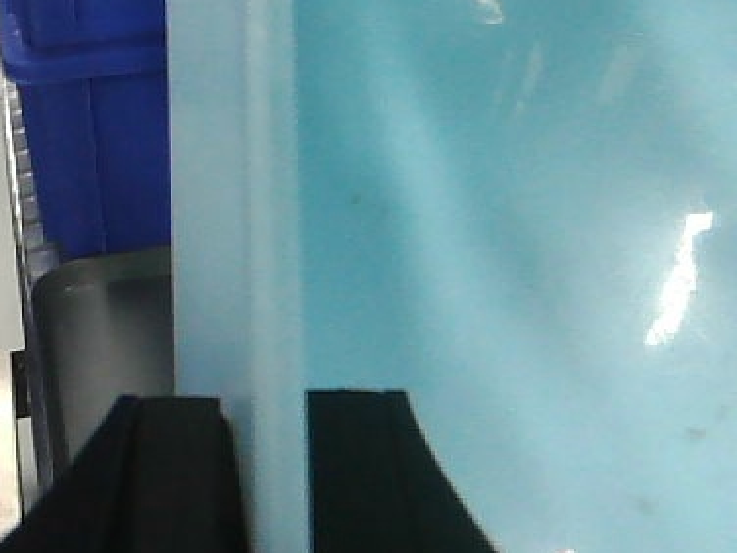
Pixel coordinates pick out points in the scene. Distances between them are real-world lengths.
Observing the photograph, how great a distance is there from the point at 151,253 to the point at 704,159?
1.551ft

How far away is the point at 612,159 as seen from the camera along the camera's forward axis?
22.4 centimetres

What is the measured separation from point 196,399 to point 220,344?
1.9 cm

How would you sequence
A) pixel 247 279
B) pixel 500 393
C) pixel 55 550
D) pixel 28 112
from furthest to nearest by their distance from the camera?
pixel 28 112 > pixel 500 393 > pixel 247 279 > pixel 55 550

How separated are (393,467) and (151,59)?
18.84 inches

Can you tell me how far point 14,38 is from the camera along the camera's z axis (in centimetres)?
52.2

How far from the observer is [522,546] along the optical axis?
0.698 feet

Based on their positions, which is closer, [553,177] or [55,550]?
[55,550]

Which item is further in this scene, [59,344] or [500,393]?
[59,344]

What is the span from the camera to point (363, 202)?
0.22 meters

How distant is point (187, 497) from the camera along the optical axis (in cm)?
9.7

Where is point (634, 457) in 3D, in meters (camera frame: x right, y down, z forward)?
(0.055, 0.037, 0.219)

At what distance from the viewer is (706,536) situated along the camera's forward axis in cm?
21.9

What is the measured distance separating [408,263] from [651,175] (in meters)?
0.06

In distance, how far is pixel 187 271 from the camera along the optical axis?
18.0 cm

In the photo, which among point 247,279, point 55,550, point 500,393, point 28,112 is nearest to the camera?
point 55,550

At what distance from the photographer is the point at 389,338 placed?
21.6cm

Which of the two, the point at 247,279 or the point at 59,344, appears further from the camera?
the point at 59,344

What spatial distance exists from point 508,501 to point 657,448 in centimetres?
3.4

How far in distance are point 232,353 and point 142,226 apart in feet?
1.76

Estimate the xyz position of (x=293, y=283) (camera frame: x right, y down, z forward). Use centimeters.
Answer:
(-0.9, 0.1, 11.2)

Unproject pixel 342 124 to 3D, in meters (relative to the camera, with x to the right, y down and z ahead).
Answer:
(-0.006, -0.034, 0.216)

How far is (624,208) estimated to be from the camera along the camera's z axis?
223mm
